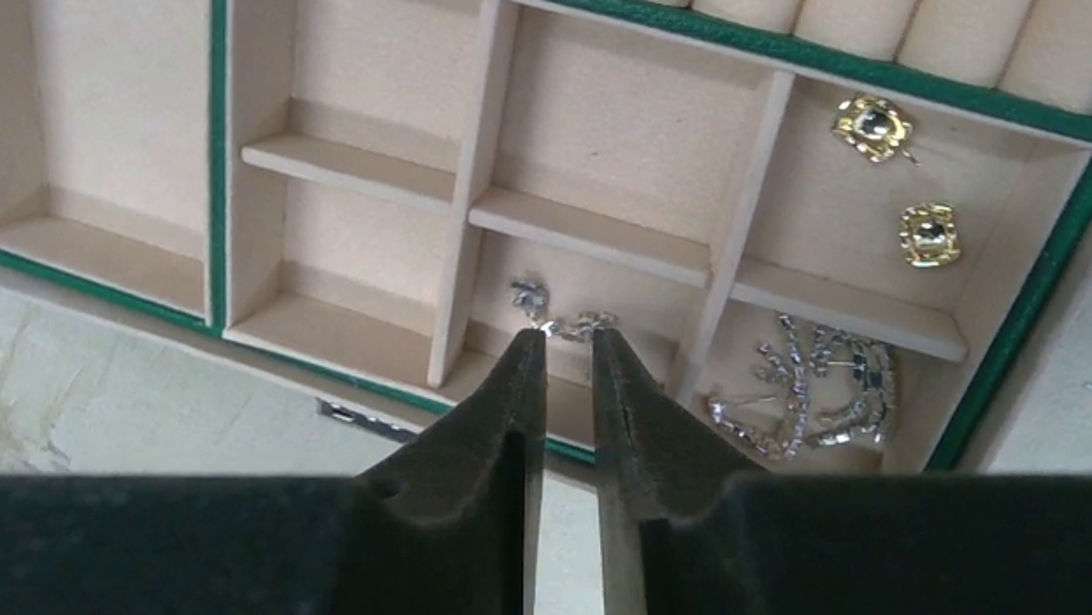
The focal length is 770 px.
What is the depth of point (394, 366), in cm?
16.1
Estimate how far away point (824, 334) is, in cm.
14.8
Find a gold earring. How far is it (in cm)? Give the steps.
Location: (875, 129)
Edge pixels: (843, 103), (917, 160)
Size in pixels = √((917 − 843)² + (160 − 103)²) = 93 px
True size ≈ 1.7 cm
Distance from the camera = focal length × true size ÷ size in pixels = 770 × 1.7 ÷ 93 = 14.1 cm
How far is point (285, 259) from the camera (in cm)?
17.0
